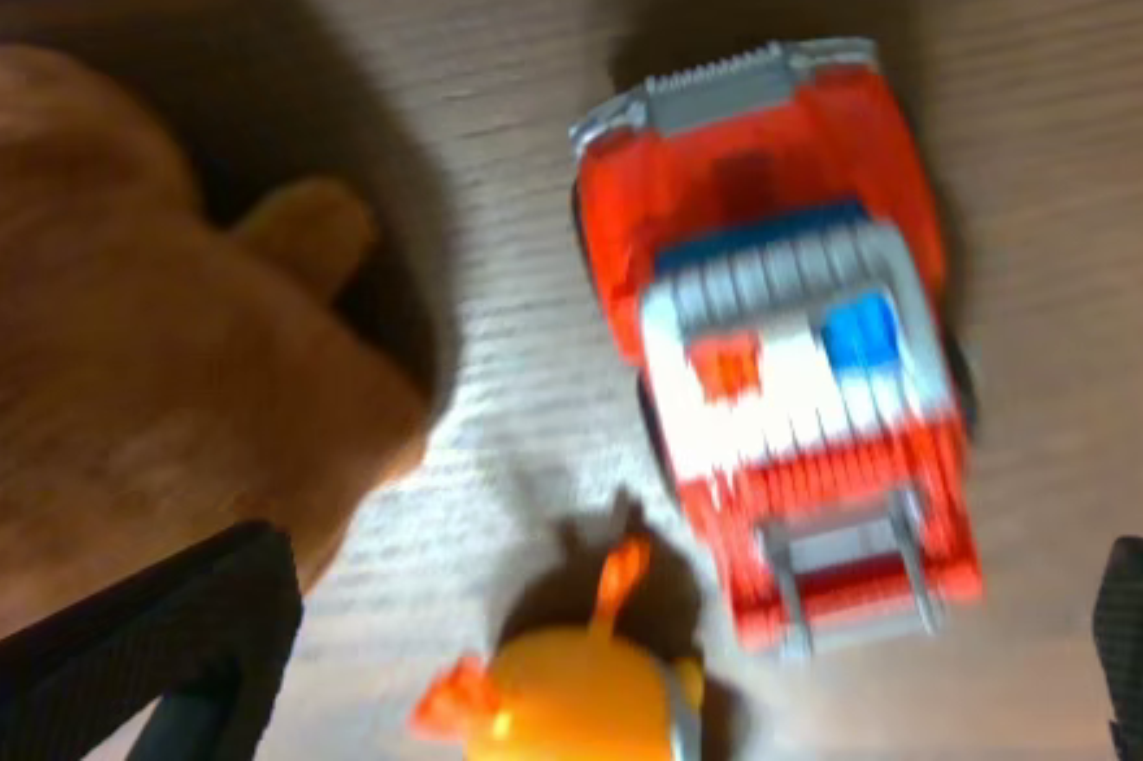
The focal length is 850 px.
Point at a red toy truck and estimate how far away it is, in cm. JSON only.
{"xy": [757, 224], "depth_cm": 12.3}
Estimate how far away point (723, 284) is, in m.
0.11
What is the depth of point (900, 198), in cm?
12.7
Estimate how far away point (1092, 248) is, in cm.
17.7
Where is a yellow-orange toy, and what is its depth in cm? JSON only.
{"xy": [572, 697], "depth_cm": 18.8}
